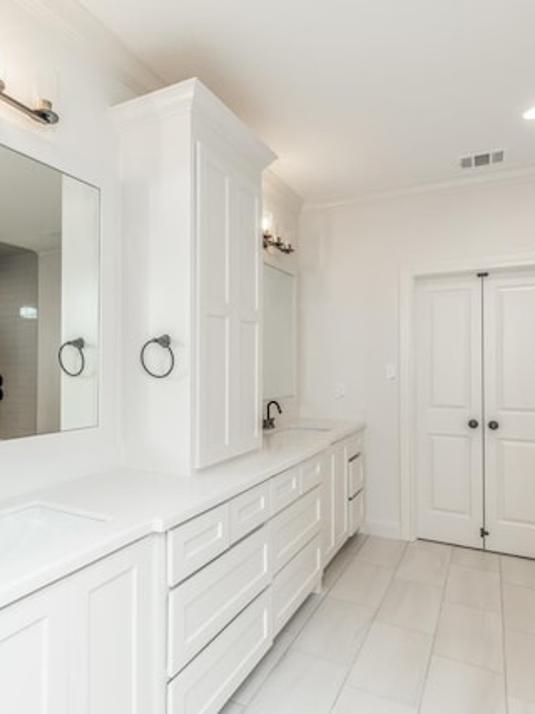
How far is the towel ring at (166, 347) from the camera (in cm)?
201.2
